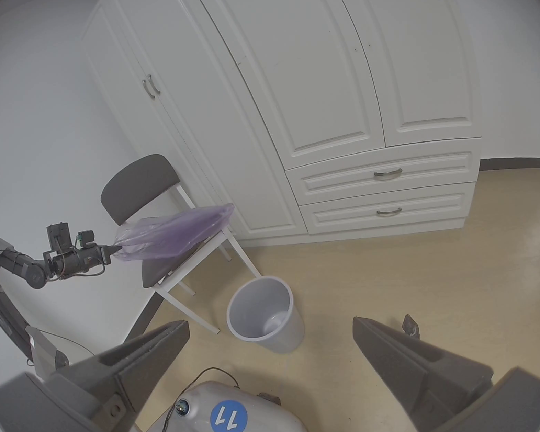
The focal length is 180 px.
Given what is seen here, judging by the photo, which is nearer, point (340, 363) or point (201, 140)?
point (340, 363)

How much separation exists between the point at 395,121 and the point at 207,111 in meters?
0.699

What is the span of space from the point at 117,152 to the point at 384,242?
1705 millimetres

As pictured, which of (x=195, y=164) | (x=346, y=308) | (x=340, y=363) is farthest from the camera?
(x=195, y=164)

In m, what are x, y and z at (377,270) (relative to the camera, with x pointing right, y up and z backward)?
(0.466, -0.224, -0.676)

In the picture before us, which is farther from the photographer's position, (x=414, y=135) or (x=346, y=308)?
(x=346, y=308)

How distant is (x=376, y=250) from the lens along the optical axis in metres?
0.759

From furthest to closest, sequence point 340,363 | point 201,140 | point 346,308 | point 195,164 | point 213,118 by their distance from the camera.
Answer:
point 195,164 > point 201,140 > point 213,118 > point 346,308 > point 340,363

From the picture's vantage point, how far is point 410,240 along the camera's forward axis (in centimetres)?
71.1

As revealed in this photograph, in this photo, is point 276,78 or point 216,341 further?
point 216,341

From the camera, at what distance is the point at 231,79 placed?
1.825 ft

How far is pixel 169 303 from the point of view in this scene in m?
1.029

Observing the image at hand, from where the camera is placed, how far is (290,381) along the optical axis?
1.498 feet

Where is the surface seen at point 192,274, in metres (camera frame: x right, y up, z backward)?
(-0.567, -0.417, -1.189)

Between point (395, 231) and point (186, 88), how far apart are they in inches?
44.20

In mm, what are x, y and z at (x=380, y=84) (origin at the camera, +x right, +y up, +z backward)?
(345, 420, -439)

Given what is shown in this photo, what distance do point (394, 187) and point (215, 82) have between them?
79.9 cm

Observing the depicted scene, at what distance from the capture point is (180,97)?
0.636 metres

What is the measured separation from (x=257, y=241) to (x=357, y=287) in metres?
0.641

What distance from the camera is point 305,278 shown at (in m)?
0.806

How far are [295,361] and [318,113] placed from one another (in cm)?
87.5

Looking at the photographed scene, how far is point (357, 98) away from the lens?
0.493 metres

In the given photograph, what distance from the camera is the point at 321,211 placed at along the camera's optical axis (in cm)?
81.2
